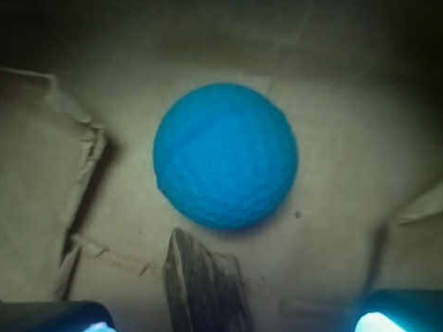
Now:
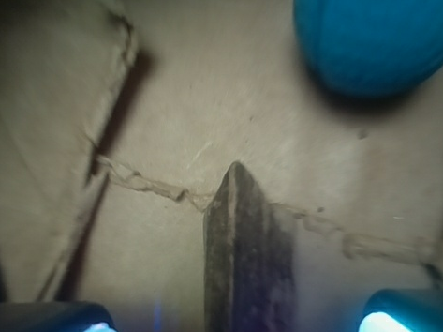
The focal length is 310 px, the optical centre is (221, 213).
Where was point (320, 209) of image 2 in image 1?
[262, 278]
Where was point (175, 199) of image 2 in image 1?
[140, 271]
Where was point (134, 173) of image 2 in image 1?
[103, 249]
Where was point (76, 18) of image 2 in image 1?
[48, 109]
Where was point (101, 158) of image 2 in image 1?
[74, 238]
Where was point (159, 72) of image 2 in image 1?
[124, 160]
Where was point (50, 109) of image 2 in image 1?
[28, 191]
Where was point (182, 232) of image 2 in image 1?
[146, 298]
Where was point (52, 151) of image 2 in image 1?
[32, 229]
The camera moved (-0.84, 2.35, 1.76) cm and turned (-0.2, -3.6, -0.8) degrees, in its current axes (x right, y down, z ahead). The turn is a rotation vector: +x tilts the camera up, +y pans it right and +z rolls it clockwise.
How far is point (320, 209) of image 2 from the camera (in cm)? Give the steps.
Same point in image 1: (262, 278)
Lens distortion: small
With the camera's turn undone = (262, 278) rotated by (0.2, 3.6, 0.8) degrees = (281, 278)
Parallax in y = 278 - 209 = 69 px
Pixels from centre = 278 - 213 = 65 px
Depth = (focal length × move down - pixels from centre × move ahead) / parallax = (310 × 2.35 - 65 × 1.76) / 69 = (728.5 - 114.4) / 69 = 614.1 / 69 = 8.9 cm
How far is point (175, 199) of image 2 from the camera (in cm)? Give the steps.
Same point in image 1: (140, 271)
Lens distortion: small
With the camera's turn undone = (140, 271) rotated by (0.2, 3.6, 0.8) degrees = (160, 268)
Parallax in y = 268 - 199 = 69 px
Pixels from centre = 268 - 213 = 55 px
Depth = (focal length × move down - pixels from centre × move ahead) / parallax = (310 × 2.35 - 55 × 1.76) / 69 = (728.5 - 96.8) / 69 = 631.7 / 69 = 9.2 cm
